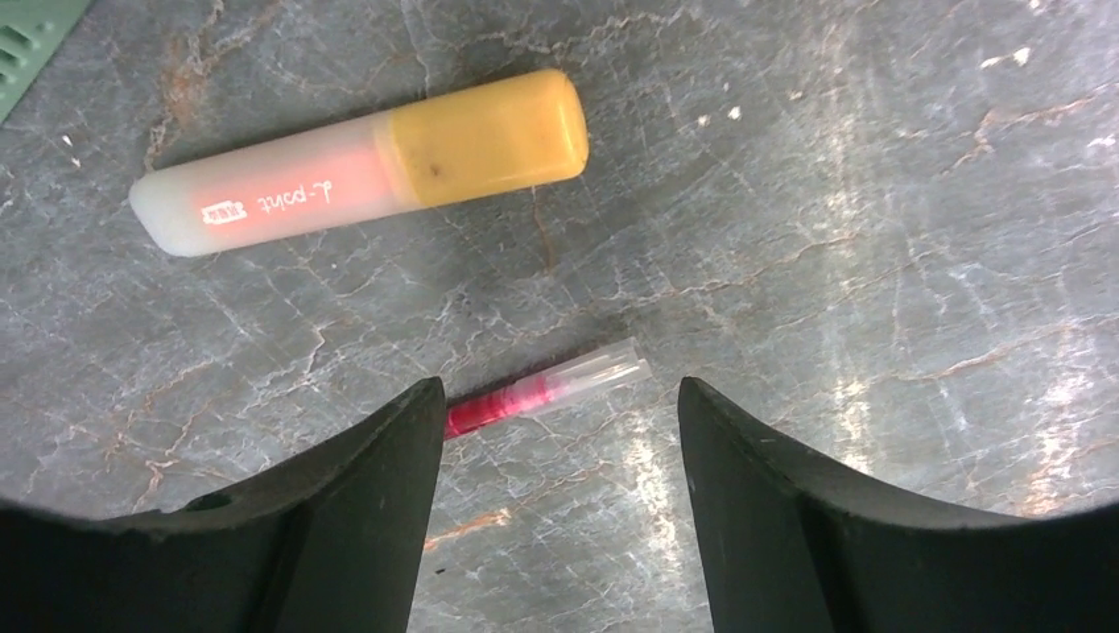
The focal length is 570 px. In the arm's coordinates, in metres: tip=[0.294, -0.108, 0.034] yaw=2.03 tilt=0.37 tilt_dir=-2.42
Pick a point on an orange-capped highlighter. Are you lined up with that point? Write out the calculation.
Orange-capped highlighter: at (359, 161)
Where the gripper would land: (570, 338)
Gap right in the image: about -0.047 m
Gap up in the image: about 0.057 m
Image right, in the arm's axes = (cos(yaw), sin(yaw)) = (cos(2.03), sin(2.03)) = (-0.443, 0.896)
Image up, in the arm's axes = (-sin(yaw), cos(yaw)) = (-0.896, -0.443)
Move = gap right * image right + gap up * image up = -0.047 * (-0.443, 0.896) + 0.057 * (-0.896, -0.443) = (-0.030, -0.067) m
Goal = tip + move = (0.294, -0.108) + (-0.030, -0.067) = (0.264, -0.175) m
Distance to move = sqrt((-0.030)^2 + (-0.067)^2) = 0.073 m
Lined up (within 0.02 m)? 0.073 >= 0.02, so no
